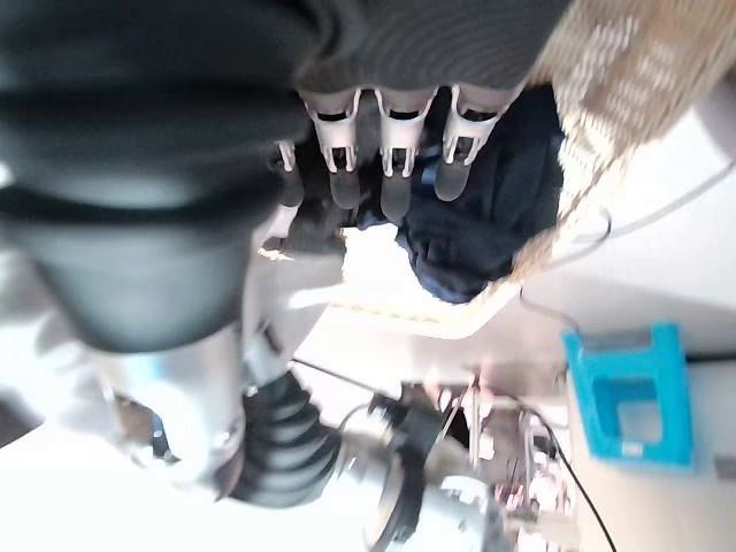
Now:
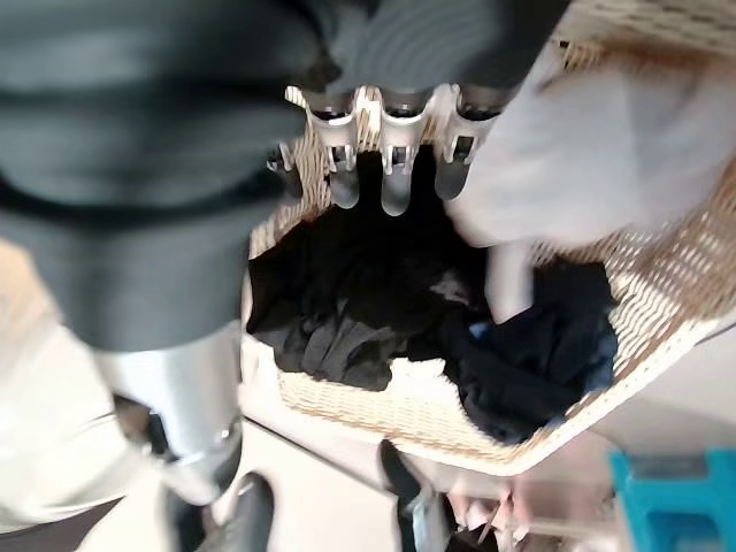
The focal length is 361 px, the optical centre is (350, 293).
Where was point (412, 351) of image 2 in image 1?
[361, 219]
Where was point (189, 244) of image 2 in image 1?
on the gripper
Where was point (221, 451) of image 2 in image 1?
on the gripper
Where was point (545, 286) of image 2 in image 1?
hidden
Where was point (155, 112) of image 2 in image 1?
on the gripper
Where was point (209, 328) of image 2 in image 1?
on the gripper
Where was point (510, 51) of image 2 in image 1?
on the gripper
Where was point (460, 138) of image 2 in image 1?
on the gripper
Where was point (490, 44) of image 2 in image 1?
on the gripper
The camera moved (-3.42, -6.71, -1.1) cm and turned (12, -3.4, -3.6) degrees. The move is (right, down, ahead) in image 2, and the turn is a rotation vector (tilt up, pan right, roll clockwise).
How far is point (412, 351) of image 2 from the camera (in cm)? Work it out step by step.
Same point in image 1: (361, 219)
Lens distortion: small
Corrected for the turn = (361, 219) rotated by (-12, 3.4, 3.6) degrees = (384, 297)
Disparity in y = 297 - 351 = -54 px
Pixels from centre = 297 - 293 = 4 px
Depth = (focal length * move down - pixels from centre * move ahead) / disparity = (361 * (-6.71) - 4 * (-1.1)) / (-54) = (-2422.31 - (-4.4)) / (-54) = -2417.91 / (-54) = 44.8 cm
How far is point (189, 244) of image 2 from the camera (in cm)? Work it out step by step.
Same point in image 1: it moves with the camera, so can't triangulate
Estimated depth: about 6.1 cm
